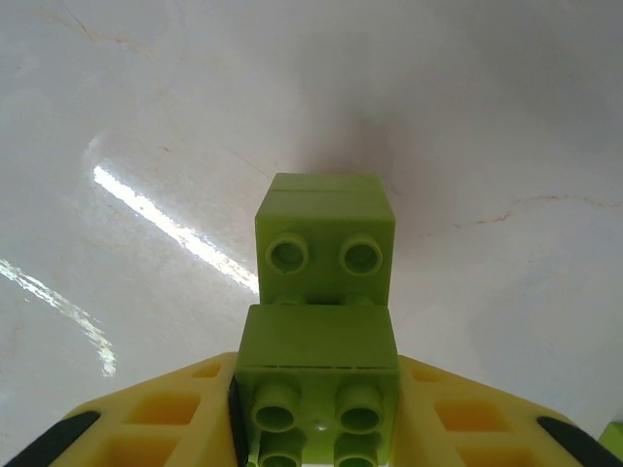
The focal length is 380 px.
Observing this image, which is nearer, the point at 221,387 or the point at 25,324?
the point at 221,387

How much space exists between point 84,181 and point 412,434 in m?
0.162

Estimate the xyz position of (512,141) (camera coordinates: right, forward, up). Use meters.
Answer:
(0.079, 0.148, 0.036)

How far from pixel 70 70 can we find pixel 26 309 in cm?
12.5

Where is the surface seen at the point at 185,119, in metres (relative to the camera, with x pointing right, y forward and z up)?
(-0.049, 0.150, 0.045)

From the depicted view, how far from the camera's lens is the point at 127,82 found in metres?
0.145

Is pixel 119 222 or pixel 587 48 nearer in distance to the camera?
pixel 587 48

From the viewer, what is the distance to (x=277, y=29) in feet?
0.445

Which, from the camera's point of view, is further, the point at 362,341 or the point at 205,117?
the point at 205,117

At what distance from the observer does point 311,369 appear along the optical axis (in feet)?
0.245

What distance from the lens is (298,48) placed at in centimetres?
13.8

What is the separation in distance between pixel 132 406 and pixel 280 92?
11.6cm

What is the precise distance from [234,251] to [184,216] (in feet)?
0.087

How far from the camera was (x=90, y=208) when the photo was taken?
0.168 meters

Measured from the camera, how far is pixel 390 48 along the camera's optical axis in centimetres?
13.6

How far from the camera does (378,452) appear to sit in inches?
3.22

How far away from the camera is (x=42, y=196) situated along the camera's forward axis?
16.7cm

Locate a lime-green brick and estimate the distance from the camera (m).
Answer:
(319, 375), 0.074 m
